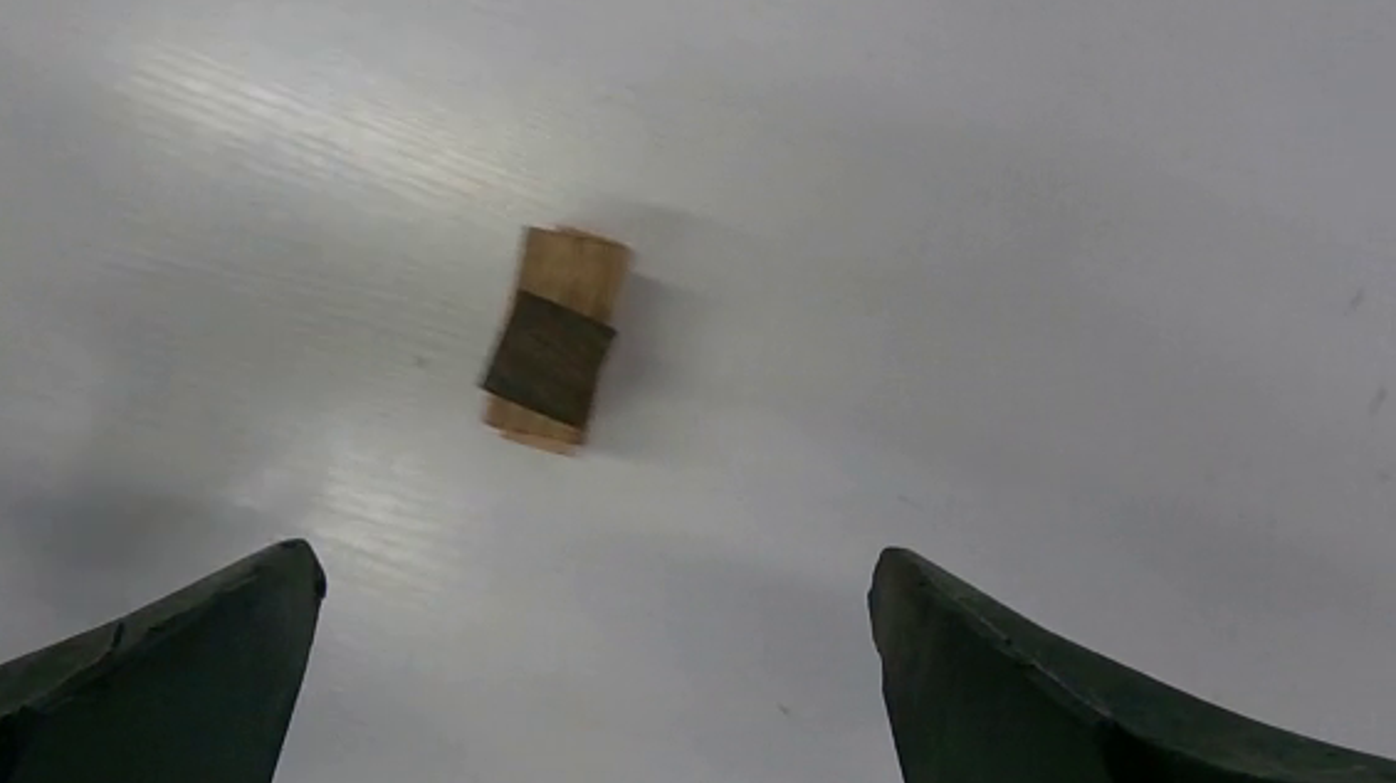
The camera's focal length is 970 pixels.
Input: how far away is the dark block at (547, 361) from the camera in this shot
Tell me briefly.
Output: The dark block at (547, 361) sits about 11 inches away.
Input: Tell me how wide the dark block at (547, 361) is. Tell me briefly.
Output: roughly 1 inch
